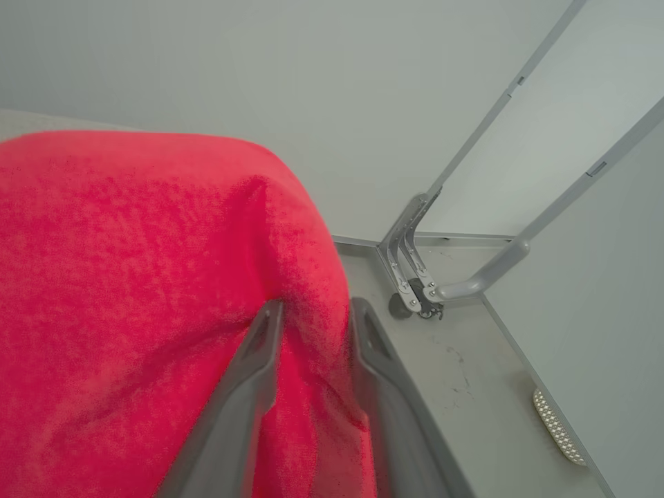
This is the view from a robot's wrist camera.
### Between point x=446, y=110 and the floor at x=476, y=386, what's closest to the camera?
Point x=446, y=110.

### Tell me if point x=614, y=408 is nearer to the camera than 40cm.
Nope.

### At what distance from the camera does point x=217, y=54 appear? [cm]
50.2cm.

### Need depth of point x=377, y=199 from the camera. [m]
0.793m.

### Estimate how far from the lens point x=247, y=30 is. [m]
0.492m.

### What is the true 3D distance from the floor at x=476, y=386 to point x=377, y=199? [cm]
47.9cm.

